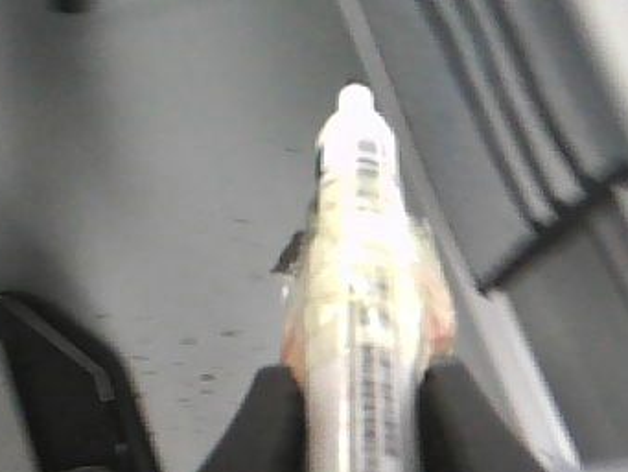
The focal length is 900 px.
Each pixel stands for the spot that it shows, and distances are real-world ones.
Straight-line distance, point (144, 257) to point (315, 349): 1.04 metres.
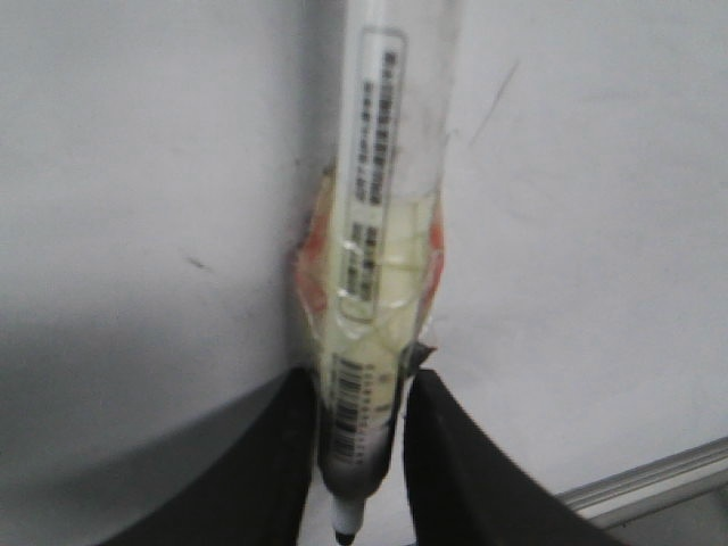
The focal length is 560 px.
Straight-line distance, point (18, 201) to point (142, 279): 0.02 metres.
